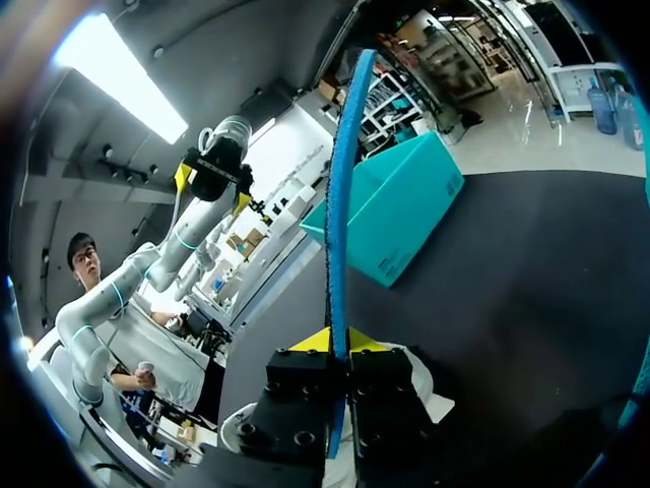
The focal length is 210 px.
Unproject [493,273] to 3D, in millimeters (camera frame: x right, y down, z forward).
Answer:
(200, 31, 229)

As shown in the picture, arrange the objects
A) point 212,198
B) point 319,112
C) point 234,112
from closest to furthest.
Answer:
point 212,198 → point 234,112 → point 319,112

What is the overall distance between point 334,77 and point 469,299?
16.394ft

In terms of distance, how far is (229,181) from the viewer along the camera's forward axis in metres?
0.336

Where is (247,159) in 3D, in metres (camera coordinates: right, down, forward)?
(-2.125, -2.058, 4.188)

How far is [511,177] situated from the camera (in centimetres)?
29.6

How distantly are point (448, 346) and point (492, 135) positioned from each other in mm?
2846

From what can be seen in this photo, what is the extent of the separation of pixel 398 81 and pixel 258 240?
12.798ft

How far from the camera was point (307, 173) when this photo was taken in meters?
4.527

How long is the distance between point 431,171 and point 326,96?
503.9 centimetres

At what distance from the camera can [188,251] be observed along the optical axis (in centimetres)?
52.4

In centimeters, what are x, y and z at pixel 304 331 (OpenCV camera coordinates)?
(-8.9, 19.6, 48.2)

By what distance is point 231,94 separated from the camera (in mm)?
2936

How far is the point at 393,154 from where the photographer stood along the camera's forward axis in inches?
20.12

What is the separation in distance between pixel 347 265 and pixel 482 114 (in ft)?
12.323

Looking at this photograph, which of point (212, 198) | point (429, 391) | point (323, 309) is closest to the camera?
point (429, 391)

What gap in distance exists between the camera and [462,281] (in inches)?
10.39

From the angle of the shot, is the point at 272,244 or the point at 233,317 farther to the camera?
the point at 272,244

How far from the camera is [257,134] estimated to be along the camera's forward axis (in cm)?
404.3

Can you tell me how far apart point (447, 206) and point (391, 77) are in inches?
118.96

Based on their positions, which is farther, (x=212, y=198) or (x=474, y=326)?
(x=212, y=198)

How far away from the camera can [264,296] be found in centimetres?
118.4

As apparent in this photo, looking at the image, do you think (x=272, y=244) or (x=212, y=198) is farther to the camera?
(x=272, y=244)
